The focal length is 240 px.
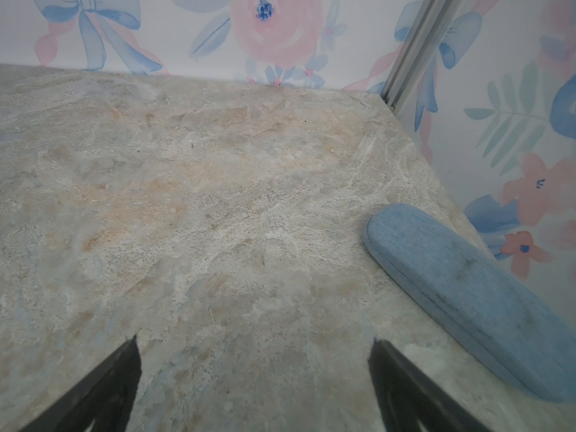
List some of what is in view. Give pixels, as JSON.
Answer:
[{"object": "blue glasses case", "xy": [471, 299]}]

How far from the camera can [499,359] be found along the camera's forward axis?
189 millimetres

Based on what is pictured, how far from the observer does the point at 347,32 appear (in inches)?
16.05

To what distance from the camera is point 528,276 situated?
11.91 inches

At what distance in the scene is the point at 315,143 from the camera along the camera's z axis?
32.8cm

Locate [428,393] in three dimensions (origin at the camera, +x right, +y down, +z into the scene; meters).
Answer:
(0.038, 0.045, 0.072)

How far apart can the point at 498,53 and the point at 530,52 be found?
3.6 cm

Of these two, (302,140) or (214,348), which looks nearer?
(214,348)

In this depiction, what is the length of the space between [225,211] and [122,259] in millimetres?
96

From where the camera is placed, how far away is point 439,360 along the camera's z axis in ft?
0.647

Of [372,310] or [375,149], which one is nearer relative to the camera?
[372,310]

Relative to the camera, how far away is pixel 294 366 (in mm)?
169

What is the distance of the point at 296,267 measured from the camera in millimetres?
214

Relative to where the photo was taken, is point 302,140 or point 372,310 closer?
point 372,310

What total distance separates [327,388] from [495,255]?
0.930 feet

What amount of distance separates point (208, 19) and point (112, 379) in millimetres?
440

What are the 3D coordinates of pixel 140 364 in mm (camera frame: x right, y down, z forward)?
(-48, 45, 73)

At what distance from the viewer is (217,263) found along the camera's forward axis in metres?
0.199
